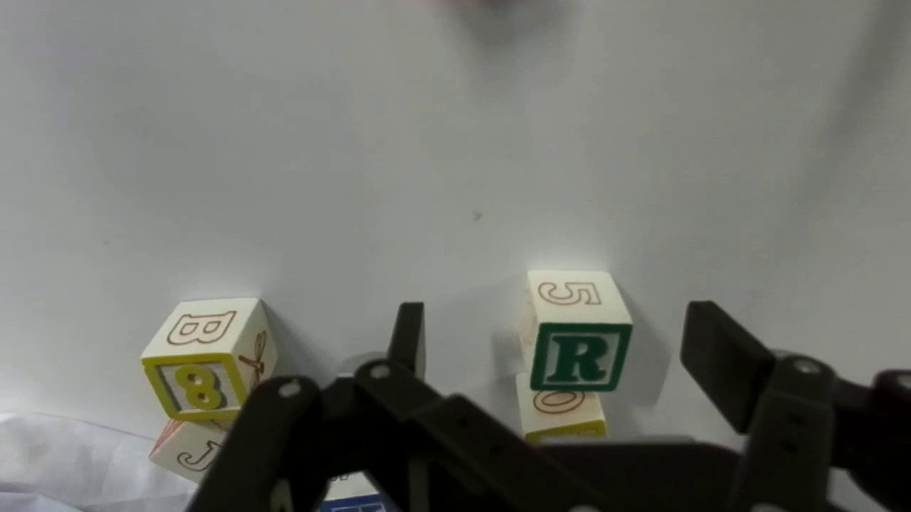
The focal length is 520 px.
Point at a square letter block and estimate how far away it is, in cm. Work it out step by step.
Pixel: (210, 356)
Edge pixels: (142, 363), (276, 356)
Span in the image = sqrt((276 - 142)^2 + (363 - 356)^2) = 134 px
True span ≈ 4.4 cm
Depth = focal length * true span / span in the image = 520 * 4.4 / 134 = 17.1 cm
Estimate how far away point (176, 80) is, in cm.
15.0
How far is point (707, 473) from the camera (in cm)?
8.8
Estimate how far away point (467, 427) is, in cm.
9.1
